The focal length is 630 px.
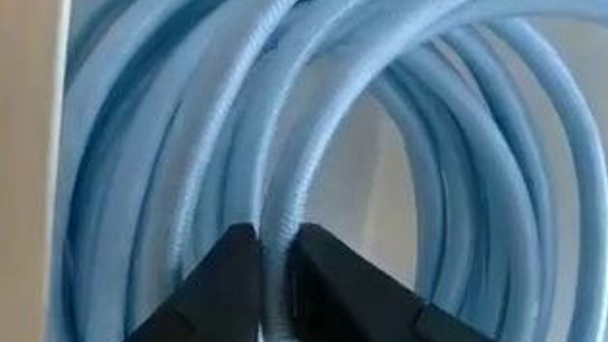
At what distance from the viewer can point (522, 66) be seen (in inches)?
6.31

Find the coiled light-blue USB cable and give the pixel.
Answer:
(444,138)

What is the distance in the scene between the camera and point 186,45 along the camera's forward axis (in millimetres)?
111

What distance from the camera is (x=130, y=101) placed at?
0.372 ft

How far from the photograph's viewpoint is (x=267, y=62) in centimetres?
10.5

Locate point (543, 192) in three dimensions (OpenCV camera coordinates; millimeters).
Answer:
(56, 5, 157)

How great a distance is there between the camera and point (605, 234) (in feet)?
0.50

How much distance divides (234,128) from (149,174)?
1.6cm

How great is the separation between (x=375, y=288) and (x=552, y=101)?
90 millimetres

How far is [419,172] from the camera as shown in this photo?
0.16m

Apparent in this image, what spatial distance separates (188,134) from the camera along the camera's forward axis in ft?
0.33

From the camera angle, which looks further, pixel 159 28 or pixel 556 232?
pixel 556 232

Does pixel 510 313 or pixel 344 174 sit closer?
pixel 510 313

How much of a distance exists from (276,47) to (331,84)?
0.037 ft

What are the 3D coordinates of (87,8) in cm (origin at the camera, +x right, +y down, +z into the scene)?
(-4.7, -3.5, 12.9)

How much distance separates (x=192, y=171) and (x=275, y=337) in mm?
30

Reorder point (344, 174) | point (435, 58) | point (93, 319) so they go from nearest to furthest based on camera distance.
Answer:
point (93, 319) → point (435, 58) → point (344, 174)

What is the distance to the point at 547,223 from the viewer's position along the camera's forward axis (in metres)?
0.16
